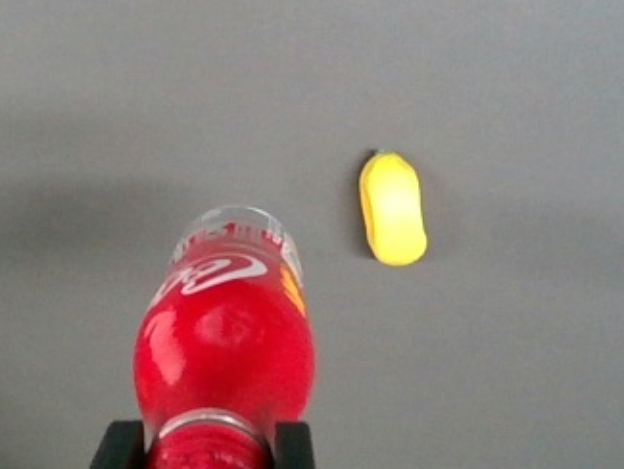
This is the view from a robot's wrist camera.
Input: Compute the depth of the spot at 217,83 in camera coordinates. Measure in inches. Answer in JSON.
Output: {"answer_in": 21}
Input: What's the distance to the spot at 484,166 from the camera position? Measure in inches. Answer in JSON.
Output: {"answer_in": 23}
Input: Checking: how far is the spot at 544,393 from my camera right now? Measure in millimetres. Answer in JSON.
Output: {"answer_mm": 652}
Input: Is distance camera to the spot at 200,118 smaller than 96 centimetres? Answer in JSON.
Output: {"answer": true}
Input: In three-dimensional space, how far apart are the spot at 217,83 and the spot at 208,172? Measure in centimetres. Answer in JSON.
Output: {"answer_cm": 7}
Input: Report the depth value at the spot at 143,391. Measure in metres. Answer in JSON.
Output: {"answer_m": 0.18}
